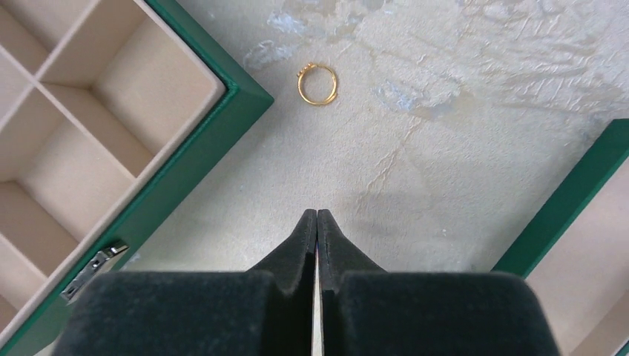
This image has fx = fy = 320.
What's the depth to the box @ [112, 111] in inches? 7.4 inches
What distance is the spot at pixel [527, 165] from the camera at in inches? 6.9 inches
From where this photo was taken, how far away is the tan divided tray @ [579, 245] in inches? 7.0 inches
Estimate the distance from the camera to the spot at pixel [185, 78]. Give it in inches. 7.1 inches
How far off is the tan divided tray @ [579, 245] from the spot at pixel [498, 127] in inches? 3.2 inches
